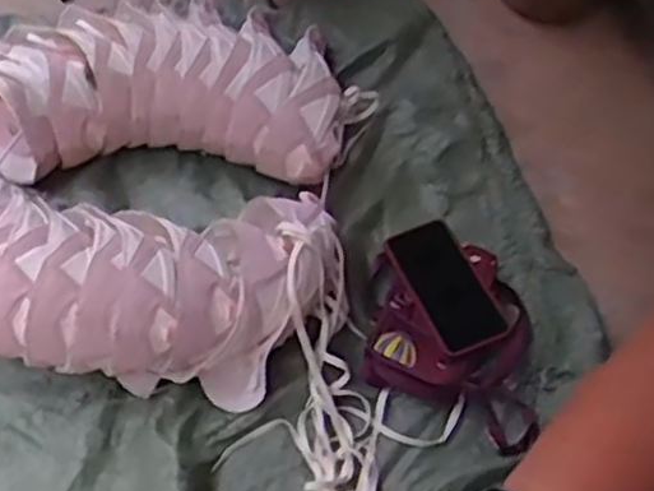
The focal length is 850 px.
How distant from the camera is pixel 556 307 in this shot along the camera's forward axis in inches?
38.13

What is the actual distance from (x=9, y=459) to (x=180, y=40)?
511 millimetres

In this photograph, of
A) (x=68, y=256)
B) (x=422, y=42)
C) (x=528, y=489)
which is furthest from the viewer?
(x=422, y=42)

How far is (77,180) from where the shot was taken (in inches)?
41.87

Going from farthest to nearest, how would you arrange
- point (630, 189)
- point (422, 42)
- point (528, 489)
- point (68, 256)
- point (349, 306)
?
1. point (422, 42)
2. point (630, 189)
3. point (349, 306)
4. point (68, 256)
5. point (528, 489)

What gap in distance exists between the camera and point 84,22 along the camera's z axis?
1081mm

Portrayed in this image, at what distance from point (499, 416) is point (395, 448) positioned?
11.4cm

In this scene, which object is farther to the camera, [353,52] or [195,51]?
[353,52]

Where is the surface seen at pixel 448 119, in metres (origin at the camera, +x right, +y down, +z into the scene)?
(0.160, -0.167, 1.126)

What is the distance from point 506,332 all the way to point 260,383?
0.266m

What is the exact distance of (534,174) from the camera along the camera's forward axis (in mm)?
1069

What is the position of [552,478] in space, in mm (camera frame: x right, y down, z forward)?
(103, 107, 394)

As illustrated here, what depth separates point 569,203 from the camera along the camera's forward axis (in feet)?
3.447

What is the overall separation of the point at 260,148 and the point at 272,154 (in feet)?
0.067

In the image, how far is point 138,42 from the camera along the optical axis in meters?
1.024

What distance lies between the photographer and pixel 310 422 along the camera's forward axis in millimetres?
905

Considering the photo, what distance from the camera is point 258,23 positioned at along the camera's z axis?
111.2cm

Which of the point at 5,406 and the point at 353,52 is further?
the point at 353,52

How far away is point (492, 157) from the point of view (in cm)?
107.0

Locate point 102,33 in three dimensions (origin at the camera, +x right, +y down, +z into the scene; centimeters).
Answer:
(-28.4, -26.8, 106.1)

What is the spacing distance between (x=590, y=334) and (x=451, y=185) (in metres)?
0.247

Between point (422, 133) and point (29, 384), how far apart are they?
558 millimetres

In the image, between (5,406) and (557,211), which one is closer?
(5,406)
